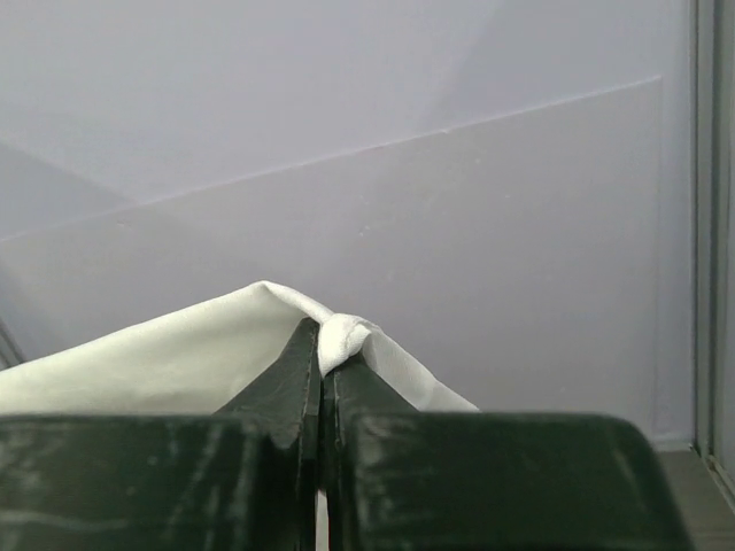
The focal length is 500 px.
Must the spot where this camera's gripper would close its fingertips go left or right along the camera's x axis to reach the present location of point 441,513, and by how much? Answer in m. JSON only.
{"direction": "right", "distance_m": 0.018}

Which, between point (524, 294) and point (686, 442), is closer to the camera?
point (524, 294)

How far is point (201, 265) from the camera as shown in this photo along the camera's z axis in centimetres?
81.8

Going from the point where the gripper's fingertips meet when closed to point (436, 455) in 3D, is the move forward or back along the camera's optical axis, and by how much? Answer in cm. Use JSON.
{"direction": "back", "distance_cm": 11.6}

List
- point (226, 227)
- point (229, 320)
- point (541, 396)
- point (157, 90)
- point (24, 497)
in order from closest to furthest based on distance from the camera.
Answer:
point (24, 497), point (229, 320), point (157, 90), point (226, 227), point (541, 396)

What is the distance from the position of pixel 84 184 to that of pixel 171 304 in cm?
24.5

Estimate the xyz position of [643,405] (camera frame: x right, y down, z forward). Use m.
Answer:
(0.447, 0.212, 0.833)

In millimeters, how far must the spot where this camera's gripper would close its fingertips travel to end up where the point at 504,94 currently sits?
601

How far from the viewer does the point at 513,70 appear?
647 millimetres

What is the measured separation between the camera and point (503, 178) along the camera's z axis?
704 millimetres

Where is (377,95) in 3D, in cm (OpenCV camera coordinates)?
(1.2, -24.4, 67.7)

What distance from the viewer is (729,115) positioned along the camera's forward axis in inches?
23.45

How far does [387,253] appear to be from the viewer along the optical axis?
772 millimetres

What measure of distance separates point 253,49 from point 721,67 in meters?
0.570

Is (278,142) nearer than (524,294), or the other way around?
(278,142)

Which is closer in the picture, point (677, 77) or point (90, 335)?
point (677, 77)

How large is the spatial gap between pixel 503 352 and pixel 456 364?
0.078 m

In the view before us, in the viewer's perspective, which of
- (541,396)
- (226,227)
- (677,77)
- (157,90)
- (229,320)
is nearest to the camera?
(229,320)

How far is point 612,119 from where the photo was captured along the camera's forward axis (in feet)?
2.157

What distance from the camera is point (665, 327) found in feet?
2.529

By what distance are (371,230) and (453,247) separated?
0.125 metres

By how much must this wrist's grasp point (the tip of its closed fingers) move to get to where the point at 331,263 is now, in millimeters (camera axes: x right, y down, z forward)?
(-45, -37, 641)

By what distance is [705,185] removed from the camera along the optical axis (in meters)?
0.657

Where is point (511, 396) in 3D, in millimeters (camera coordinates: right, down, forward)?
(242, 205, 856)

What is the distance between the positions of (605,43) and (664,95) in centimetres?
10.0

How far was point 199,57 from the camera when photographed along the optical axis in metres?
0.678

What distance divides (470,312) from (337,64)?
1.376 feet
